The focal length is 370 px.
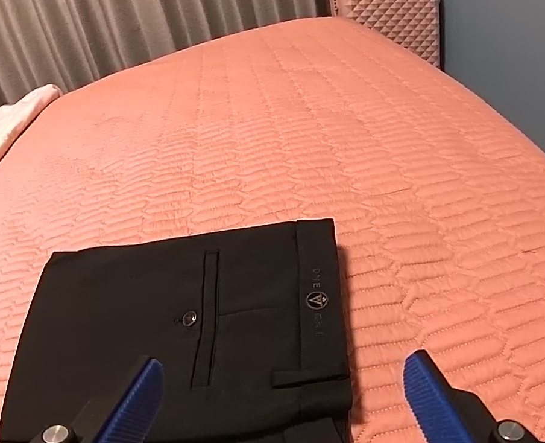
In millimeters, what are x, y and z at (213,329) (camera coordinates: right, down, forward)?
(-48, 85, 286)

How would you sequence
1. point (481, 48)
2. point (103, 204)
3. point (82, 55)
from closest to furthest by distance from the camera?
point (103, 204) → point (481, 48) → point (82, 55)

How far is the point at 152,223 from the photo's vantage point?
485mm

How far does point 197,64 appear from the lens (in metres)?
1.013

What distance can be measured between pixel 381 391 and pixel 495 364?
9.5 centimetres

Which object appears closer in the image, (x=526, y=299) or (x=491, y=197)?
(x=526, y=299)

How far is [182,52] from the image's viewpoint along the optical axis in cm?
120.2

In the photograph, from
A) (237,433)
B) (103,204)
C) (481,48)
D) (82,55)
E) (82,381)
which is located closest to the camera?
(237,433)

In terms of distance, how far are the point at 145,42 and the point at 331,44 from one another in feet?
3.373

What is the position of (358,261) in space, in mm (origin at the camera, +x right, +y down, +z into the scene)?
(81, 37, 346)

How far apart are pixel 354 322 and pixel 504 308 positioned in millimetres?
135

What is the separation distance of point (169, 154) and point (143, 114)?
0.254m

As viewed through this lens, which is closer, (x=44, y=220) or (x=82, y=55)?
(x=44, y=220)

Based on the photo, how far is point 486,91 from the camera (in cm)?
122.0

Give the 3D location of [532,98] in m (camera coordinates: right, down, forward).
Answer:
(0.846, -0.430, 0.967)

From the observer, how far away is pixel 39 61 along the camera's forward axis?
1482 millimetres

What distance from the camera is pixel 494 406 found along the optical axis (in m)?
0.213

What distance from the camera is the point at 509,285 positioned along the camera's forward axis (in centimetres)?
28.8

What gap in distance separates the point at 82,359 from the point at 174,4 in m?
1.631

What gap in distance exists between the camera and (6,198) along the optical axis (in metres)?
0.680

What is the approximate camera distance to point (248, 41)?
3.585ft

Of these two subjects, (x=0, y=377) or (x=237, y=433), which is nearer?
(x=237, y=433)

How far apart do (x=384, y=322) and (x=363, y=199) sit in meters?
0.172
